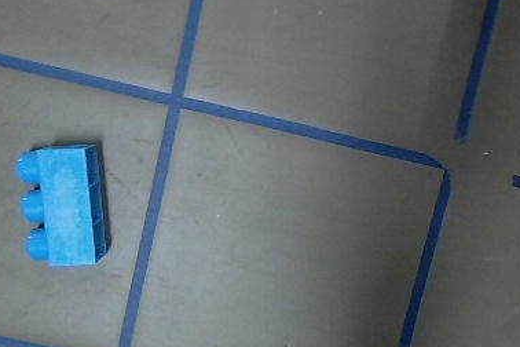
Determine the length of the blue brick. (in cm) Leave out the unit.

9.4

